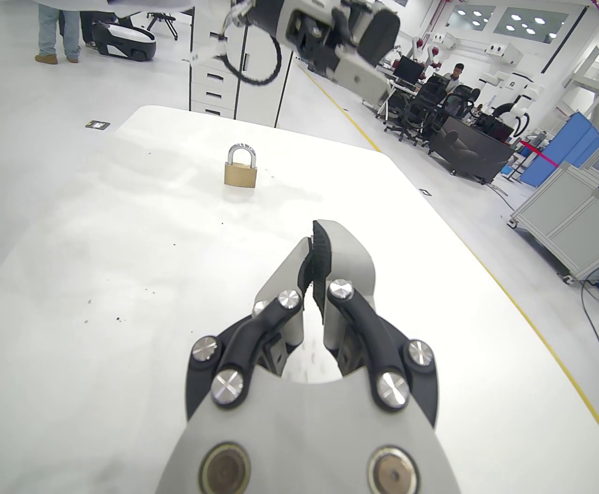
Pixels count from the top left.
the upright lock at pixel column 241, row 170 camera range: 0.32 metres
point column 126, row 44 depth (from camera): 2.30 metres
z offset point column 469, row 99 from point column 528, row 265: 1.68 metres
point column 551, row 292 distance to camera: 1.79 metres
nearer to lens (point column 386, row 107 / point column 231, row 122): point column 231, row 122
range to point column 409, row 61: 4.18 metres
